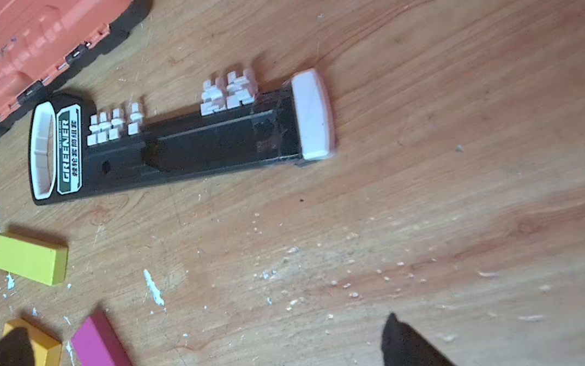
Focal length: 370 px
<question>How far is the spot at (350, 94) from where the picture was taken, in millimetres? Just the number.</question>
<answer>238</answer>
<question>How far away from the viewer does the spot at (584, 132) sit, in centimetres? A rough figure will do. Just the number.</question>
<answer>21</answer>
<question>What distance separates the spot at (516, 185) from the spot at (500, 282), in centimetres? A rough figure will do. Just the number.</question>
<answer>5</answer>
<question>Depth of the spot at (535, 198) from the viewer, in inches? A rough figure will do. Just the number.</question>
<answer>8</answer>
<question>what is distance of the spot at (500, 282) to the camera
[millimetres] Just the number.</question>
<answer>214</answer>
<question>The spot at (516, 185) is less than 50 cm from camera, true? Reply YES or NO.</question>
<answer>YES.</answer>
